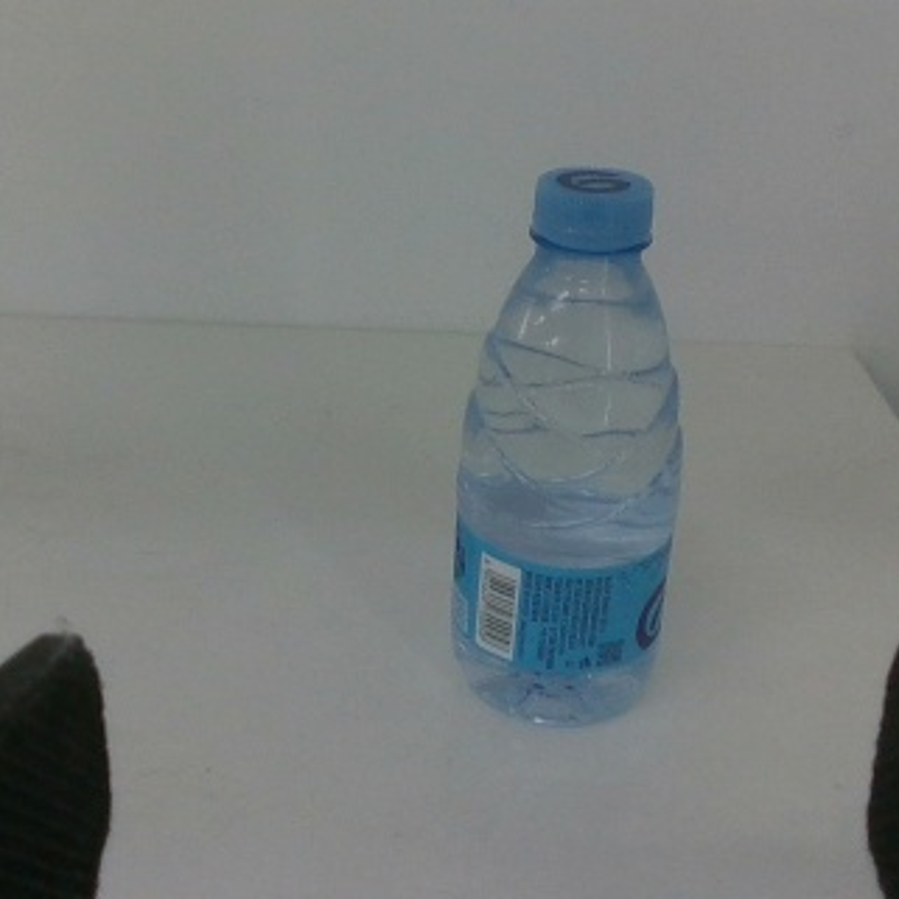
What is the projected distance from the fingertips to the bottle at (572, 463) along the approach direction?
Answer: 22.2 cm
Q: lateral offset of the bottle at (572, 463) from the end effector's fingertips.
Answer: 3.4 cm to the right
